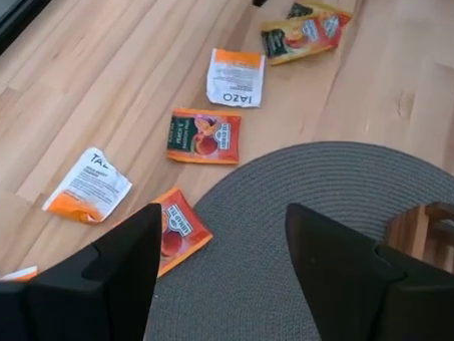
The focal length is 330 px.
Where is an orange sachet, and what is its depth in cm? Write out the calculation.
Location: (203, 130)
Endpoints: (170, 134), (238, 138)
Size in the image = sqrt((238 - 170)^2 + (138 - 134)^2) = 68 px
True size ≈ 7.3 cm
Distance = focal length * true size / size in the image = 330 * 7.3 / 68 = 35.4 cm
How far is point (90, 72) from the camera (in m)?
0.39
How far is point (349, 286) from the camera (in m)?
0.07
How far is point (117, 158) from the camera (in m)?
0.34
